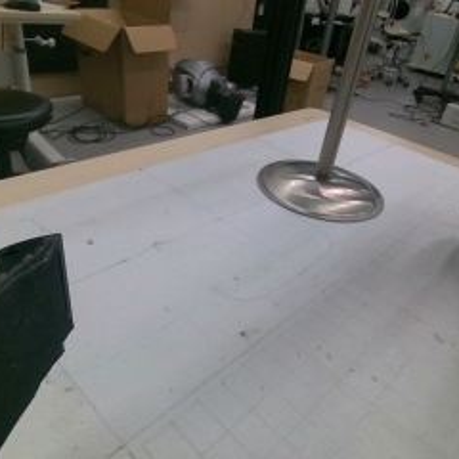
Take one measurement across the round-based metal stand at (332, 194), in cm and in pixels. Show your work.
Actual size ≈ 14.5 cm
Edges: (258, 177), (381, 205)
Size in pixels = √((381 − 258)² + (205 − 177)²) = 126 px
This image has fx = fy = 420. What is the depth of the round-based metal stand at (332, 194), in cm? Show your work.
Distance from the camera = focal length × actual size / size in pixels = 420 × 14.5 / 126 = 48.3 cm
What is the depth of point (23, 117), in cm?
113.0
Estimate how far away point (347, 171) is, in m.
0.536
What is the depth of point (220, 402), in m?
0.240
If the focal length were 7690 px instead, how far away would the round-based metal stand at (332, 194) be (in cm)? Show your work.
Distance from the camera = focal length × actual size / size in pixels = 7690 × 14.5 / 126 = 885.0 cm
